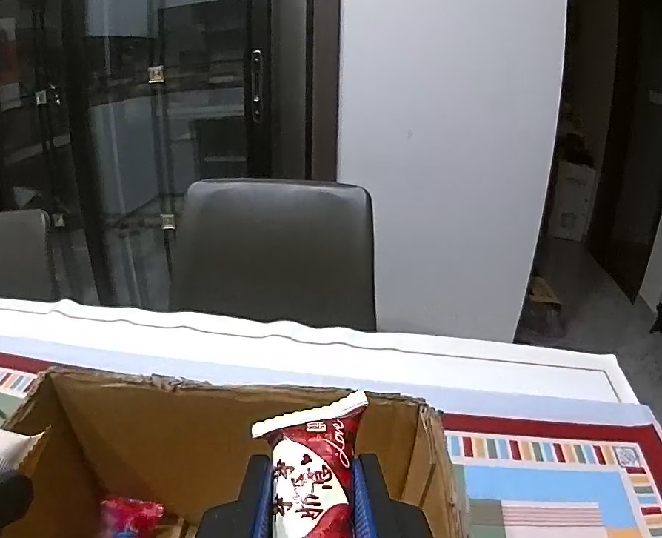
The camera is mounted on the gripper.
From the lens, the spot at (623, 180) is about 2574 millimetres away.
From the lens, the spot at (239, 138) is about 1353 millimetres away.
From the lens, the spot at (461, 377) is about 488 millimetres away.
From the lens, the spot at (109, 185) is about 1481 millimetres away.
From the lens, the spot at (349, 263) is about 801 millimetres away.
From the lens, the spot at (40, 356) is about 490 millimetres away.
